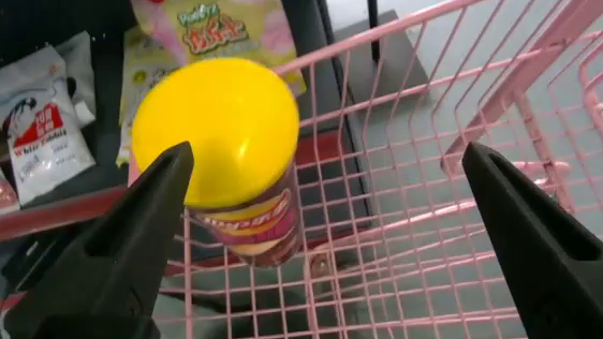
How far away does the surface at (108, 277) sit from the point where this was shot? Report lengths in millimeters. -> 72 millimeters, roughly.
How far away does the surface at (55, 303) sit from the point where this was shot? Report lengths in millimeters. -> 65 millimeters, roughly.
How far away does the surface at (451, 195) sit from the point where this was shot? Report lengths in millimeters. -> 897 millimeters, roughly.
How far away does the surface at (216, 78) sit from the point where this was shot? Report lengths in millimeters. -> 136 millimeters, roughly.
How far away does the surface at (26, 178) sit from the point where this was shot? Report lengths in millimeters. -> 524 millimeters, roughly.
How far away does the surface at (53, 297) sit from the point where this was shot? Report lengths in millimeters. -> 66 millimeters, roughly.
